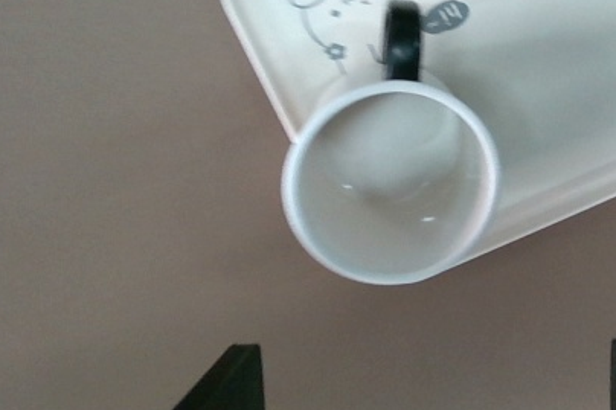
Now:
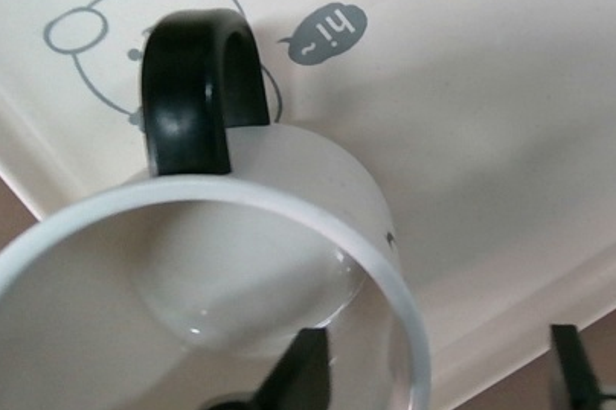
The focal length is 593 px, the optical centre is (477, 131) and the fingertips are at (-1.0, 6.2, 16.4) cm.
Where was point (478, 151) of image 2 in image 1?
[520, 99]
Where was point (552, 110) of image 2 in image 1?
[568, 81]
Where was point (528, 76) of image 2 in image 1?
[557, 59]
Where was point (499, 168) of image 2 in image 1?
[531, 112]
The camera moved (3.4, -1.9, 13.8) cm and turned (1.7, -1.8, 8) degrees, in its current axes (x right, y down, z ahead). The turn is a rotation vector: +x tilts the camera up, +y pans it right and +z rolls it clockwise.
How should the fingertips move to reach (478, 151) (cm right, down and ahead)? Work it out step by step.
In image 1: (520, 99)
Lens distortion: small
Corrected for the turn = (520, 99) rotated by (-1.7, 1.8, -8) degrees = (535, 110)
Shift in x = 535 − 478 = 57 px
Pixels from centre = 535 − 477 = 58 px
Depth = (focal length × move right − pixels from centre × move ahead) / shift = (593 × 3.4 − 58 × 13.8) / 57 = (2016.2 − 800.4) / 57 = 1215.8 / 57 = 21.3 cm
Right of the camera = (x − centre x) × depth / focal length = (478 − 477) × 21.3 / 593 = 0.0 cm
Down from the camera = (y − centre y) × depth / focal length = (151 − 131) × 21.3 / 593 = 0.7 cm
Offset = (right, down, depth) − fingertips = (0.0, 0.7, 21.3) − (-1.0, 6.2, 16.4) = (1.0, -5.5, 4.9) cm
Between the fingers? no
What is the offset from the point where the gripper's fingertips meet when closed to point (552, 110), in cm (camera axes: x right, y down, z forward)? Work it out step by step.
In image 1: (568, 81)
Lens distortion: small
Corrected for the turn = (568, 81) rotated by (-1.7, 1.8, -8) degrees = (580, 85)
Shift in x = 580 − 552 = 28 px
Pixels from centre = 580 − 477 = 103 px
Depth = (focal length × move right − pixels from centre × move ahead) / shift = (593 × 3.4 − 103 × 13.8) / 28 = (2016.2 − 1421.4) / 28 = 594.8 / 28 = 21.2 cm
Right of the camera = (x − centre x) × depth / focal length = (552 − 477) × 21.2 / 593 = 2.7 cm
Down from the camera = (y − centre y) × depth / focal length = (110 − 131) × 21.2 / 593 = -0.8 cm
Offset = (right, down, depth) − fingertips = (2.7, -0.8, 21.2) − (-1.0, 6.2, 16.4) = (3.7, -7.0, 4.8) cm
Between the fingers? no
